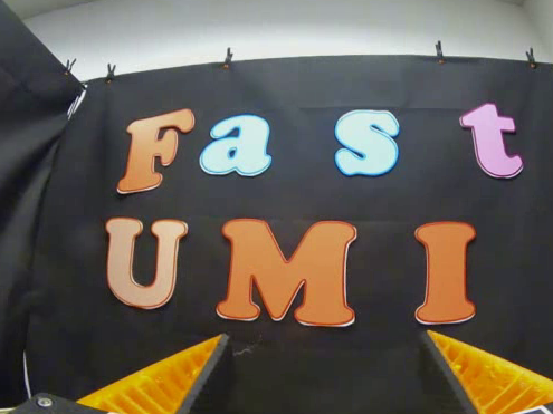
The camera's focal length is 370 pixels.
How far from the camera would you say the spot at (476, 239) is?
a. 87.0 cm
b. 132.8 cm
a
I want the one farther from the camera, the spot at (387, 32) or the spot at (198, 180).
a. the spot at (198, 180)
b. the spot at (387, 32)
b
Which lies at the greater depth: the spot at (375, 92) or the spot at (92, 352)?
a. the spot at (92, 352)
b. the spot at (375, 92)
b
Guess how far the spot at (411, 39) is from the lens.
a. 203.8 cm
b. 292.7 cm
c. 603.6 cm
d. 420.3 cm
a
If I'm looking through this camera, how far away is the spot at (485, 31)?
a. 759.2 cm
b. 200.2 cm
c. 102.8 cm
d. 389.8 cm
b
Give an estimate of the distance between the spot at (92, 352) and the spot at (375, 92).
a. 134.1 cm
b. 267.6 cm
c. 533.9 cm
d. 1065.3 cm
a
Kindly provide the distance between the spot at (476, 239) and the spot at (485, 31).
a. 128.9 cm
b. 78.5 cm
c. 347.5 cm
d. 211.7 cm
d
